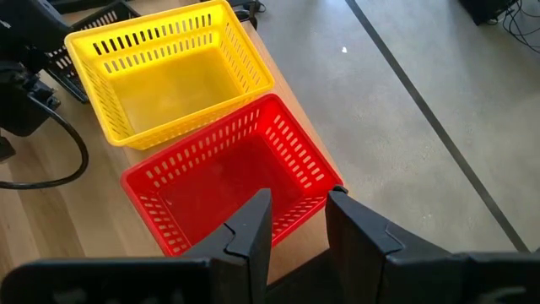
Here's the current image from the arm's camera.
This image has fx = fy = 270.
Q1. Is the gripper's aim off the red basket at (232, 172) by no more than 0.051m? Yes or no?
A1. No.

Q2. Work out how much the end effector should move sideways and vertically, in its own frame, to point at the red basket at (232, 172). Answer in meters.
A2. 0.055m left, then 0.066m down.

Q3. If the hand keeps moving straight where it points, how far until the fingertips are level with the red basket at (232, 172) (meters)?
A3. Approx. 0.168m.

